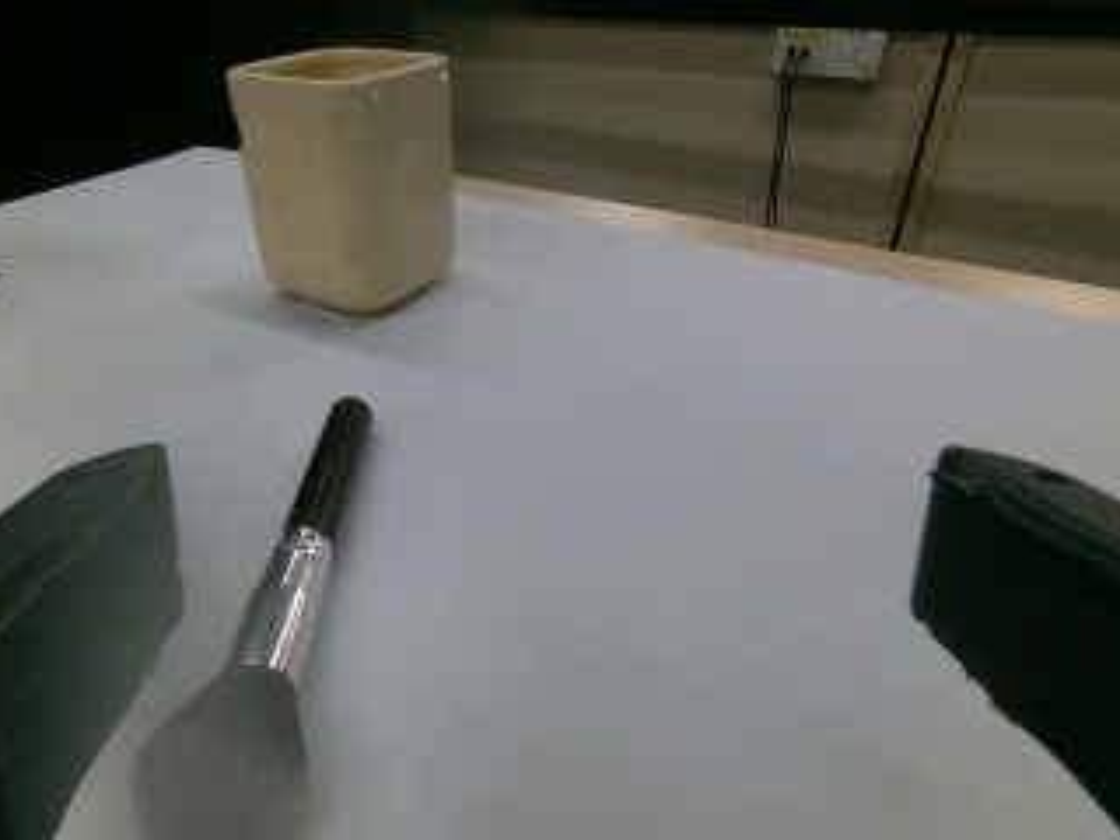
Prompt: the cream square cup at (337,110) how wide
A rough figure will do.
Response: Approx. 10 cm.

